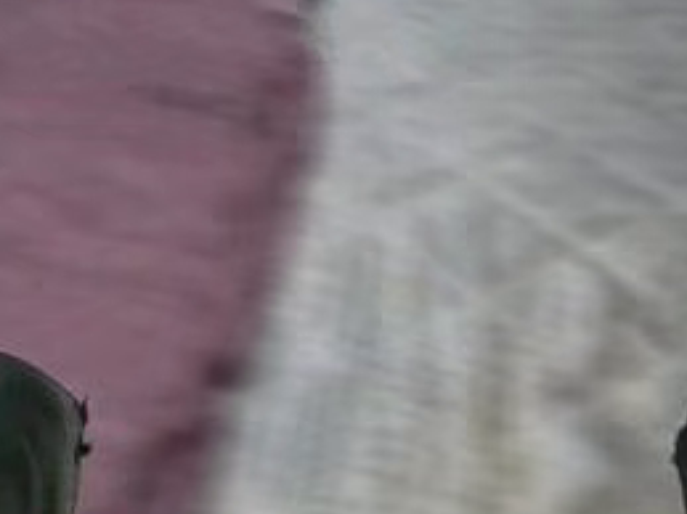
From the lens, the point at (444, 446) is about 54.6 cm away.
From the lens, the point at (314, 356) is about 58.9 cm away.
From the lens, the point at (590, 102) is about 83.3 cm away.
From the lens, the point at (385, 422) is about 55.6 cm away.
From the lens, the point at (303, 340) is about 59.8 cm away.
